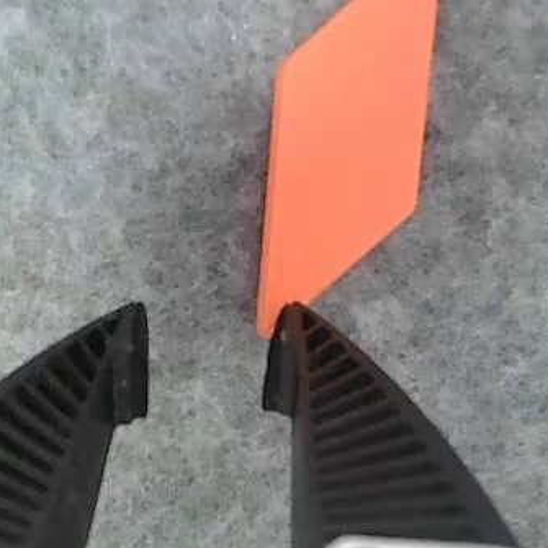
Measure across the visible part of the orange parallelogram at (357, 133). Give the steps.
True size ≈ 2.7 cm
Edge pixels: (270, 125), (424, 140)
Size in pixels = √((424 − 270)² + (140 − 125)²) = 155 px
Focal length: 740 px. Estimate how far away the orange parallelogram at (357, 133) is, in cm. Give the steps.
Distance from the camera = focal length × true size / size in pixels = 740 × 2.7 / 155 = 12.9 cm
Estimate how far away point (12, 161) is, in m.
0.133
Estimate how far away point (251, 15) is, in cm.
13.1
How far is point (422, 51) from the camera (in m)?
0.126
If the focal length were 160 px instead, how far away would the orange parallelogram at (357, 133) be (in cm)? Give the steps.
Distance from the camera = focal length × true size / size in pixels = 160 × 2.7 / 155 = 2.8 cm
